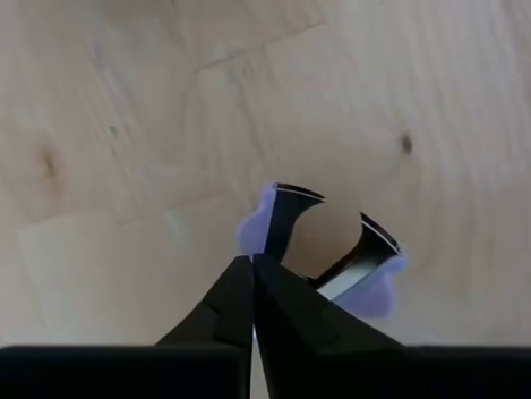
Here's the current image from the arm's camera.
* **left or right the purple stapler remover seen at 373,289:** right
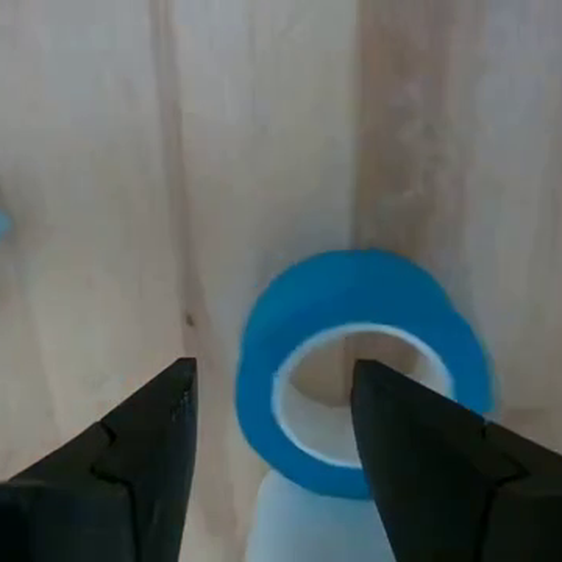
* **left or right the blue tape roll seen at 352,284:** right
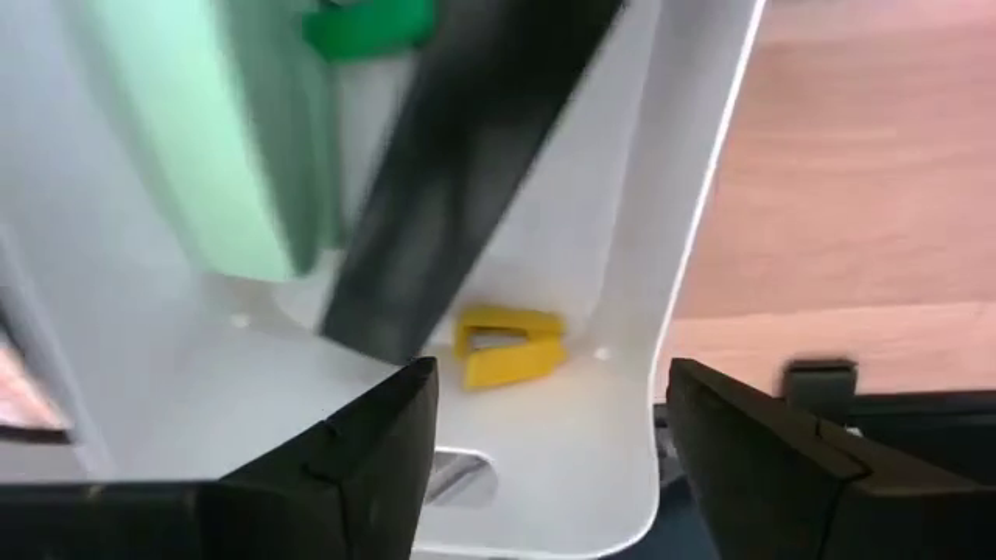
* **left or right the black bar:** left
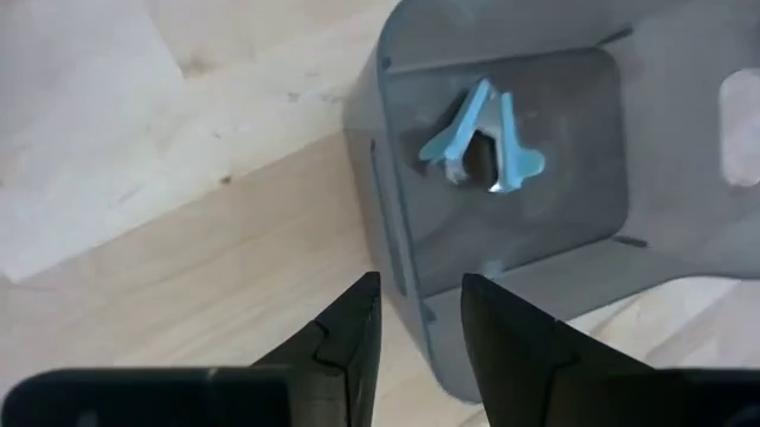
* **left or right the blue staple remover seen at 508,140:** right
